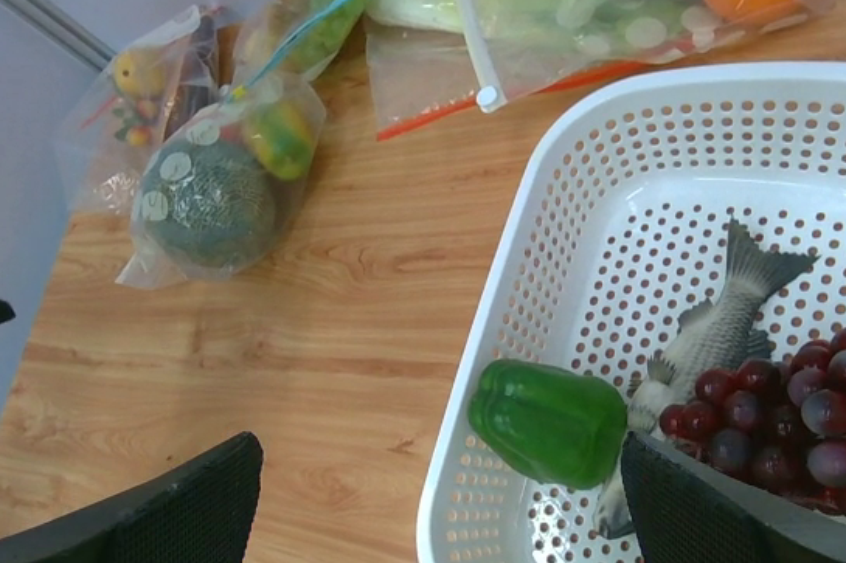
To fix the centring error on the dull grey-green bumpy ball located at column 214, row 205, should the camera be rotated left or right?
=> left
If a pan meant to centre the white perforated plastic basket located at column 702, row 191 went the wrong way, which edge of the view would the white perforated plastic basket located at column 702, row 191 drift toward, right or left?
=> right
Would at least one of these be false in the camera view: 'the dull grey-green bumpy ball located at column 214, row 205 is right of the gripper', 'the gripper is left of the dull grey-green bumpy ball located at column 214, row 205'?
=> yes
